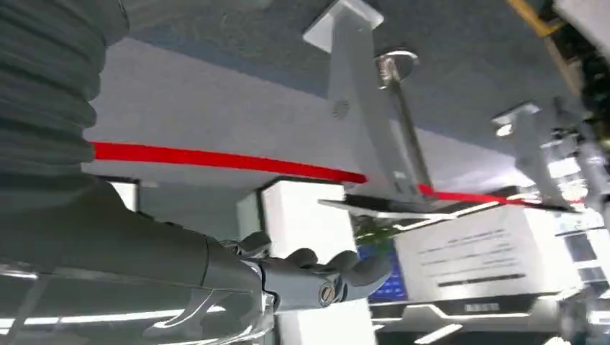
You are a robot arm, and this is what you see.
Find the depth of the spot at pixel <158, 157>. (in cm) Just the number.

86.8

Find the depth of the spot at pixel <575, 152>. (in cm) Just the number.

140.0

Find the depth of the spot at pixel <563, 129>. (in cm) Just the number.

144.6

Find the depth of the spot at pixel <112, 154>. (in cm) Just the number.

80.4

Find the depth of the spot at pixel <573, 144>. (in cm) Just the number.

140.0

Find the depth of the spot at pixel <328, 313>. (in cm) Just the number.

347.9

